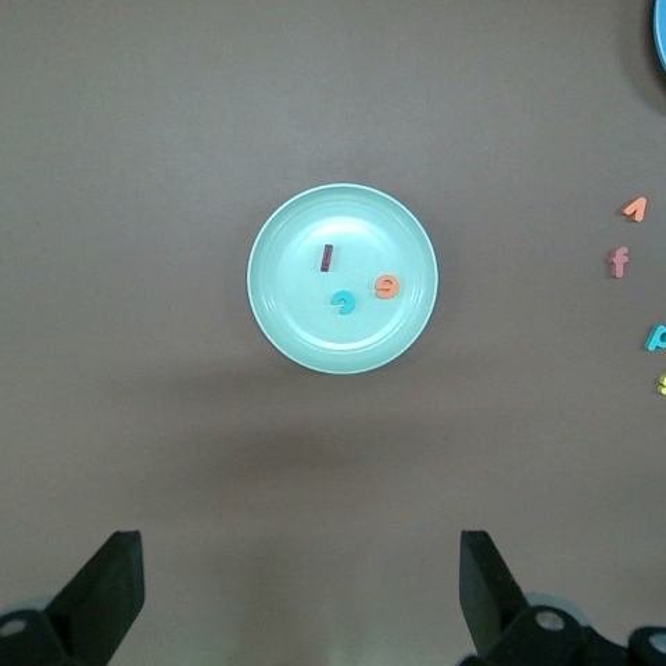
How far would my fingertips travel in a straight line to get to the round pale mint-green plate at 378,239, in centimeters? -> It measures 44 cm.
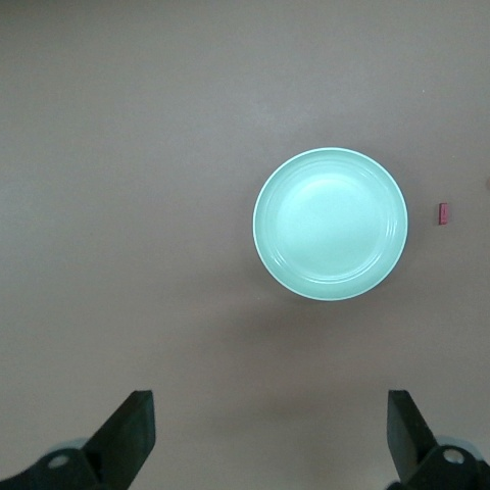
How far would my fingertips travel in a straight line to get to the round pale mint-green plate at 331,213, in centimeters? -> It measures 38 cm.
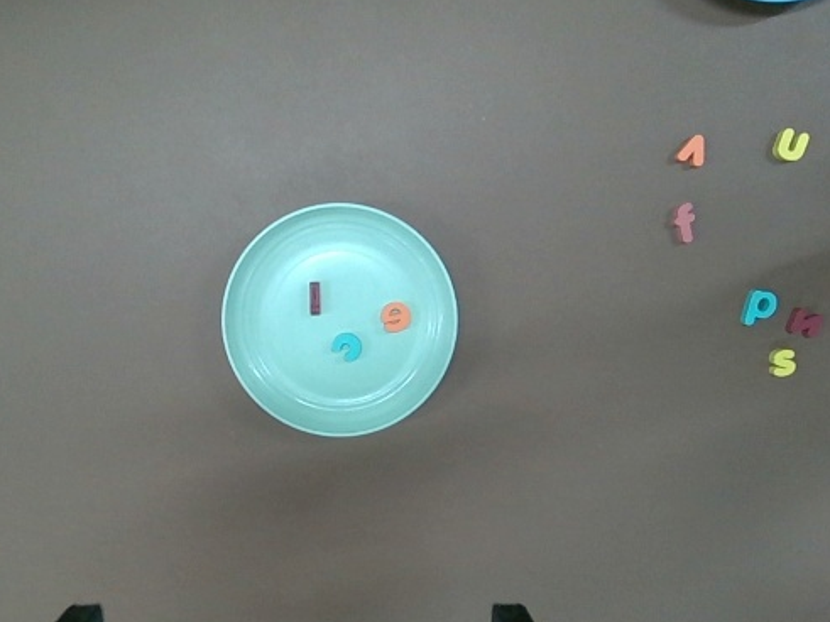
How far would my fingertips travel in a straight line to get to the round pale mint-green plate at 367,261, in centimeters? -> It measures 43 cm.
